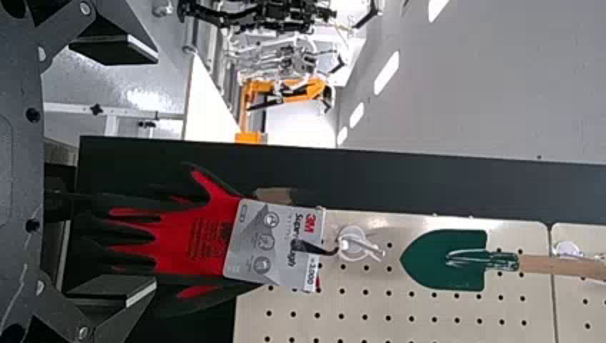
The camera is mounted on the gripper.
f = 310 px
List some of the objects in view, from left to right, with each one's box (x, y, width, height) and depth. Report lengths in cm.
- red black work glove: [76, 164, 180, 152], 29.0 cm
- beige pegboard: [234, 212, 321, 131], 37.9 cm
- white plastic hook: [337, 226, 49, 36], 38.7 cm
- green garden trowel: [400, 229, 206, 63], 30.1 cm
- beige pegboard: [552, 224, 54, 119], 39.5 cm

